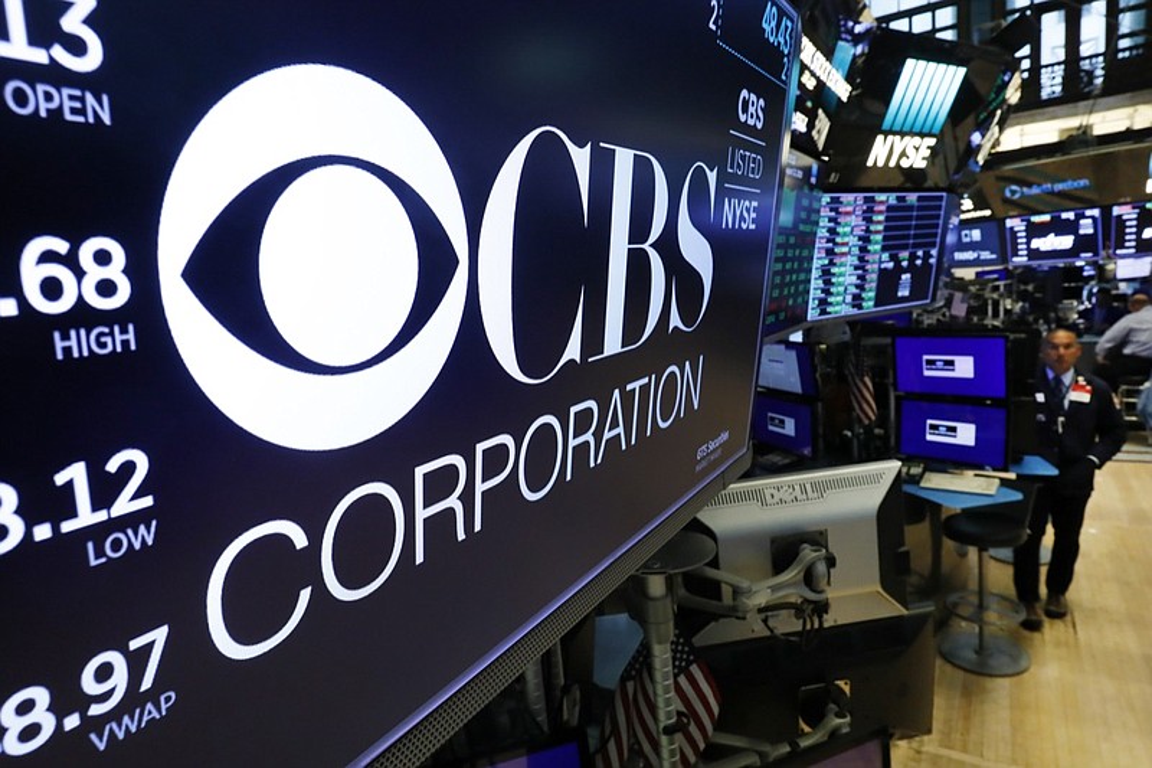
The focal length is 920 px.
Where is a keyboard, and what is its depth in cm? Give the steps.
Location: (959, 483)
Edges: (920, 480), (998, 486)
Size in the image = sqrt((998 - 920)^2 + (486 - 480)^2) = 78 px
Physical size ≈ 40.3 cm
Distance = focal length * physical size / size in the image = 920 * 40.3 / 78 = 475.3 cm
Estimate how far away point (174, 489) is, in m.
1.502
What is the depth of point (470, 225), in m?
1.772
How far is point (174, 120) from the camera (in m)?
1.471
